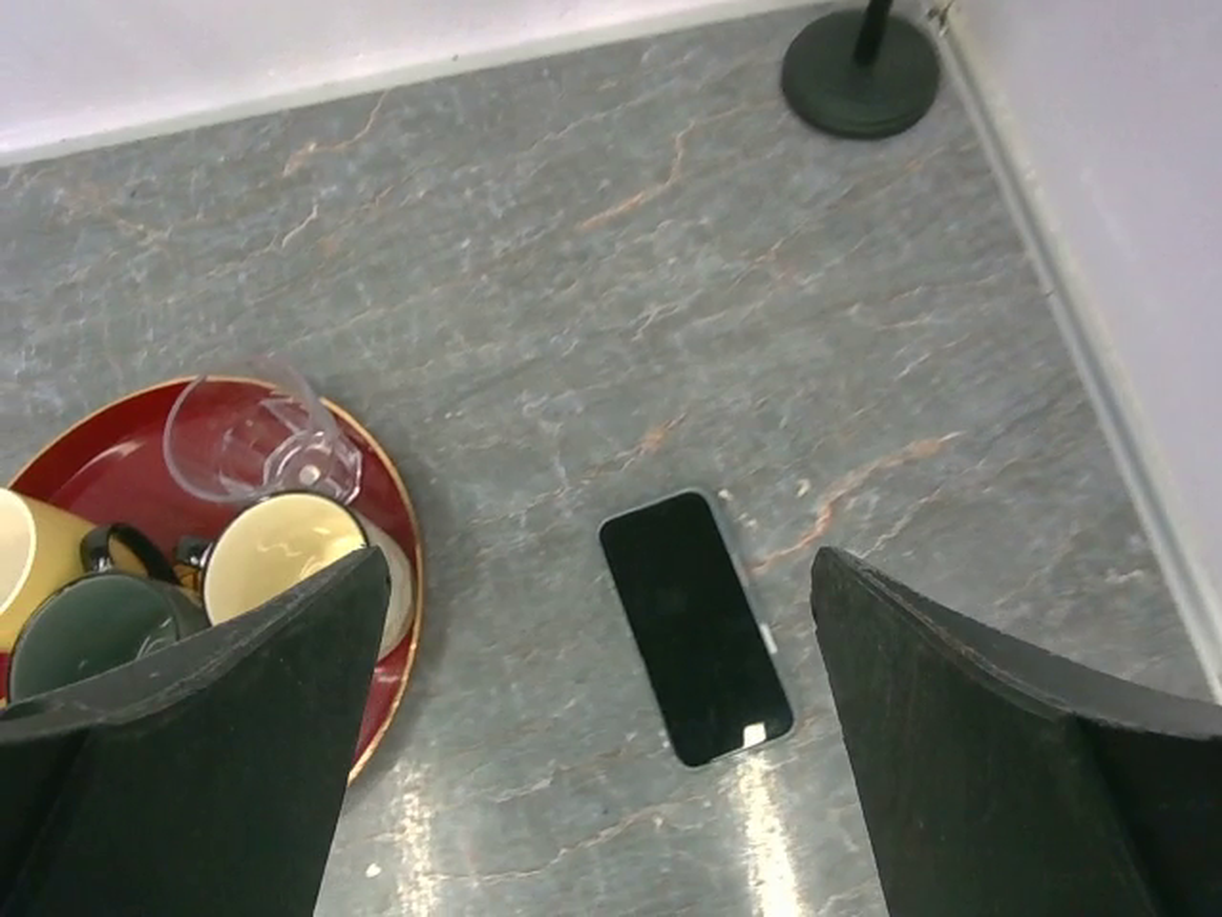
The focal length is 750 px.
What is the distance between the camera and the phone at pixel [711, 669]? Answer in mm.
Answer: Somewhere near 415 mm.
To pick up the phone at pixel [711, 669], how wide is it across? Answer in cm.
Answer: Best guess: 7 cm.
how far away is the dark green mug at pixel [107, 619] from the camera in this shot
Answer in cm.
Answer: Depth: 40 cm.
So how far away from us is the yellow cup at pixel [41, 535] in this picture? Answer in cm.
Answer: About 37 cm.
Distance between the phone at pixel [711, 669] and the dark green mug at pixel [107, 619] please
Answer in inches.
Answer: ~13 in
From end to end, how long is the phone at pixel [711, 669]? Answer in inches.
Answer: around 6 in
